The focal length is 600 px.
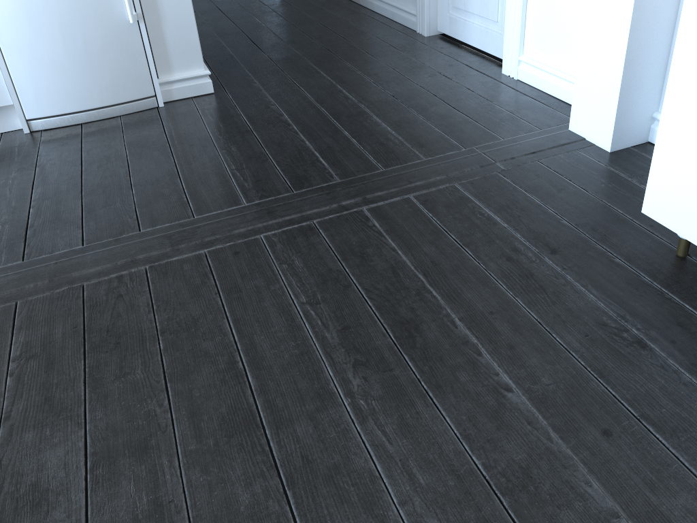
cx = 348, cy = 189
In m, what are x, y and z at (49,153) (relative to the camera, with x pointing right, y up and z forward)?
(-1.26, 0.15, 2.52)

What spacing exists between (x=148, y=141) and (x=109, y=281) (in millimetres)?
977

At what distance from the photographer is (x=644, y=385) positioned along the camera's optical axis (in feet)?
4.14

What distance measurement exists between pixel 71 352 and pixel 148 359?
21 centimetres

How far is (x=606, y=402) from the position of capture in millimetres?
1231

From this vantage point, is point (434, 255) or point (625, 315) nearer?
point (625, 315)

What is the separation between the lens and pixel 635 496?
1.05m

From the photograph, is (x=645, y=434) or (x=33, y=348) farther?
(x=33, y=348)

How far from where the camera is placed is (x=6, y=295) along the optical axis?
5.52 ft

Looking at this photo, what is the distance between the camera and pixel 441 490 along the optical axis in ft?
3.57

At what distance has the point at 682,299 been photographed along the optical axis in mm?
1482

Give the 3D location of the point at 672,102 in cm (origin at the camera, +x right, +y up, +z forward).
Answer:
(77, 21, 143)

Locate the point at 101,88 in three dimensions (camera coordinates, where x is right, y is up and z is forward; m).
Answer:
(-1.13, 0.46, 2.75)

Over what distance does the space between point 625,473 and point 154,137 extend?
2137 mm

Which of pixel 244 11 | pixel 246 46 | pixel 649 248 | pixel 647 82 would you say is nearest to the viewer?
pixel 649 248

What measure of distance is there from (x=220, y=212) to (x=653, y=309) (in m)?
1.30

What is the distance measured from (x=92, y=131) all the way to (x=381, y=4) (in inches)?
88.9

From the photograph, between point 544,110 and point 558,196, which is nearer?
point 558,196

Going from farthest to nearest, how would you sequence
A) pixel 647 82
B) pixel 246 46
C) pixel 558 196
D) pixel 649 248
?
pixel 246 46 → pixel 647 82 → pixel 558 196 → pixel 649 248

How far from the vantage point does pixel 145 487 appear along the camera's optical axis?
3.73 ft

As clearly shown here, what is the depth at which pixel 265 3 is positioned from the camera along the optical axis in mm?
4763

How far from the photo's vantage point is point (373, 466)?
1140 millimetres

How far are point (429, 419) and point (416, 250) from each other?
1.95 feet
